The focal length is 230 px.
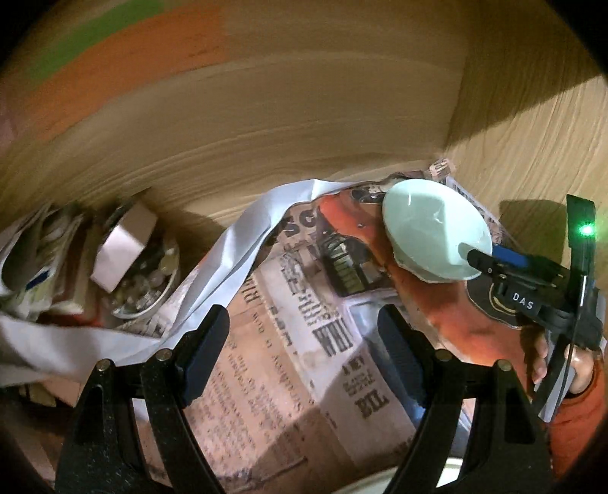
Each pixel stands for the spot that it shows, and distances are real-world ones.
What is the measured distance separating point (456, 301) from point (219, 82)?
30.6 centimetres

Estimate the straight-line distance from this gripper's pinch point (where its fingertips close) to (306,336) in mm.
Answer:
63

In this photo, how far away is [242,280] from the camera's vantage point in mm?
205

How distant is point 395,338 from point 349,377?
91 millimetres

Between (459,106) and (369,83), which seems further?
(459,106)

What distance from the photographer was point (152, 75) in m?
0.127

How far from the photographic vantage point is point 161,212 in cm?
22.8

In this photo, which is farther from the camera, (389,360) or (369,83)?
(369,83)

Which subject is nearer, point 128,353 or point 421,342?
point 421,342

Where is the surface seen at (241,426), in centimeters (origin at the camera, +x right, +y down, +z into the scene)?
(-4.6, 13.5, 13.1)

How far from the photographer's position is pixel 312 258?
0.229 meters

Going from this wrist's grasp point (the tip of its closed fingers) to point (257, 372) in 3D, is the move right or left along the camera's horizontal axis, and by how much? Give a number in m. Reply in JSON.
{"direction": "left", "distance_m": 0.036}

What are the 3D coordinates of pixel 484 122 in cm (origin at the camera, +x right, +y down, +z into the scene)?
(24.5, -16.7, 20.9)

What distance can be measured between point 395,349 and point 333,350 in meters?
0.094

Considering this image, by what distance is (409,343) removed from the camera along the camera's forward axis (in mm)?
79

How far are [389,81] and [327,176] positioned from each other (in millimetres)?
152

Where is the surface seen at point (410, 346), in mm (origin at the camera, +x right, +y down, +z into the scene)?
(42, 39, 77)

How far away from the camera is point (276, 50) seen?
0.514 feet

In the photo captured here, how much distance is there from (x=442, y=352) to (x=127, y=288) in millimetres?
235

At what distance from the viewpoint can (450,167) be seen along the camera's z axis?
0.300m

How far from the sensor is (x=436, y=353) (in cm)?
7.0

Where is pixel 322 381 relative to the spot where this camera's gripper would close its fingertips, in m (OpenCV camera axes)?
(0.015, 0.068, 0.024)

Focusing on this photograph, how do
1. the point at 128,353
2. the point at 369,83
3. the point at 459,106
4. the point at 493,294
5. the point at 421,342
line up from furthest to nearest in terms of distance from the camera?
the point at 459,106
the point at 369,83
the point at 493,294
the point at 128,353
the point at 421,342

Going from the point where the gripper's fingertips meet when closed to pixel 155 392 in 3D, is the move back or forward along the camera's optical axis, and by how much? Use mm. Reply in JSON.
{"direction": "back", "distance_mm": 79}

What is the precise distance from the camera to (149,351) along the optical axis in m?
0.159

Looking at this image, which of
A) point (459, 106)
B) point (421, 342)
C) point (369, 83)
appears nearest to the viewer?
point (421, 342)

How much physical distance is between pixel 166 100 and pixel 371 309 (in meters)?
0.263
